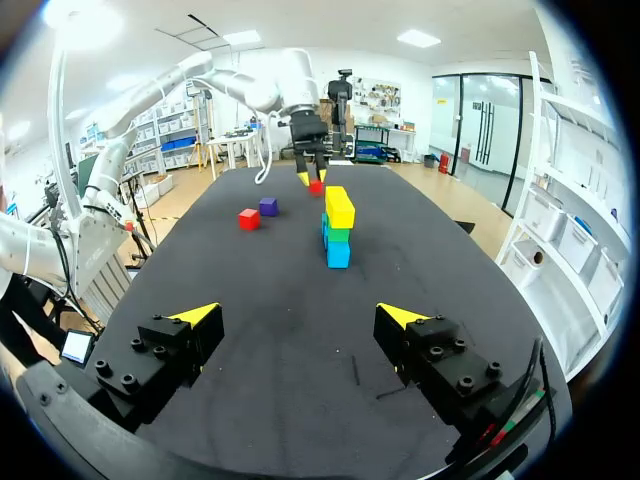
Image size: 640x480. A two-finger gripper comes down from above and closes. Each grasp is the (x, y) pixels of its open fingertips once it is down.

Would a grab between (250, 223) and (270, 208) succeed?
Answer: No

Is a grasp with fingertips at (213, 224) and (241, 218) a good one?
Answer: No

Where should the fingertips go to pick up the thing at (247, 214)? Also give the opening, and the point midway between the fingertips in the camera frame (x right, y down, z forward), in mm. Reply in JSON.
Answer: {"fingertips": [[235, 225], [265, 220]], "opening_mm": 62, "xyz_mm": [-112, -20, 414]}

